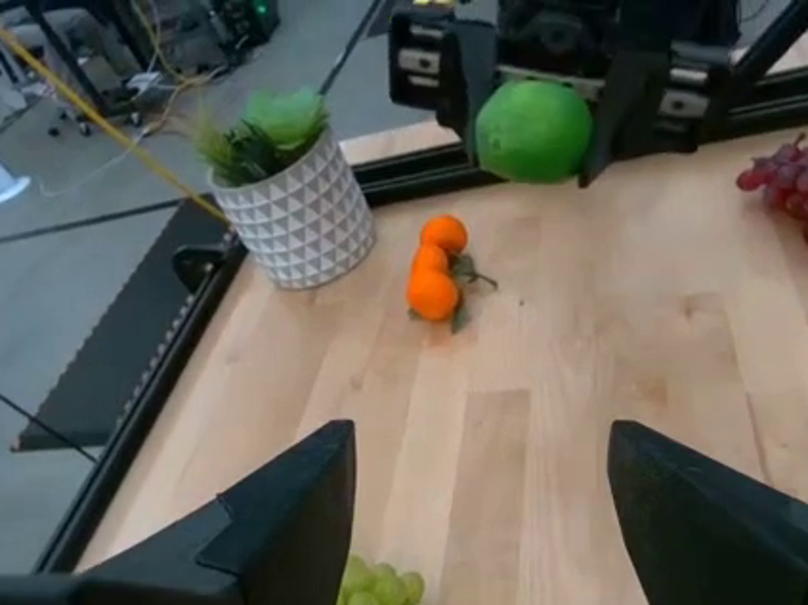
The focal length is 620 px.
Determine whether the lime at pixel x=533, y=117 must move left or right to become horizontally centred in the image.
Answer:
left
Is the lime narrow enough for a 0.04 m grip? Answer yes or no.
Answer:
no
